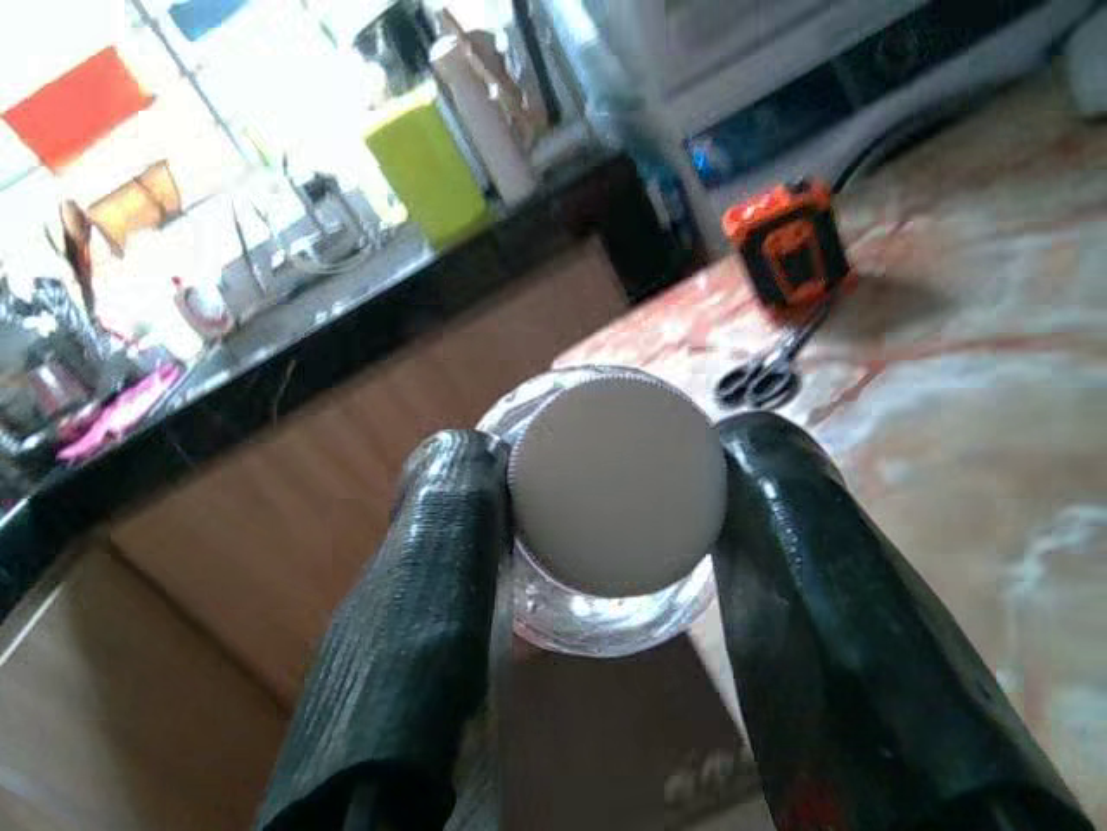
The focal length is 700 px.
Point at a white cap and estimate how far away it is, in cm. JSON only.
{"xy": [616, 475], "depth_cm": 9.0}
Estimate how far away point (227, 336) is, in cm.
141.2
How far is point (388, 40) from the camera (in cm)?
117.6
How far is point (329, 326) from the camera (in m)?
1.040
